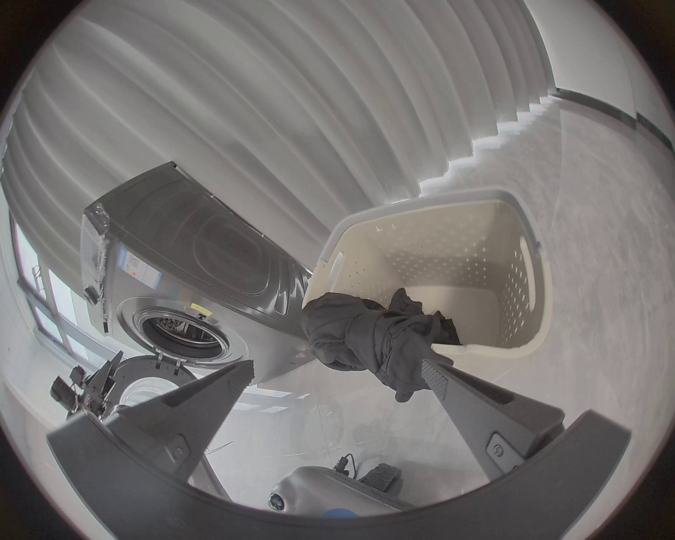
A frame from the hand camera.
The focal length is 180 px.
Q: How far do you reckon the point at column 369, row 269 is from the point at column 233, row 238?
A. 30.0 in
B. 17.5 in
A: B. 17.5 in
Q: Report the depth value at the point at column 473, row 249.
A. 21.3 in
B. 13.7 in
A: B. 13.7 in
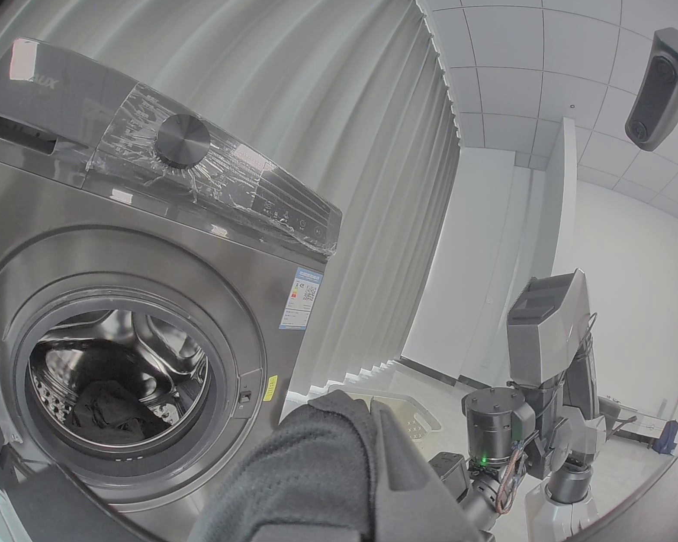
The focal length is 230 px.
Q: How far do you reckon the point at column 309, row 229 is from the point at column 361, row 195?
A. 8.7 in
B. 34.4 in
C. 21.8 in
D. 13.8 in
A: B. 34.4 in
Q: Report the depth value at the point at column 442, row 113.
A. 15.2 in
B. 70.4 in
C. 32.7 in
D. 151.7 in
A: B. 70.4 in
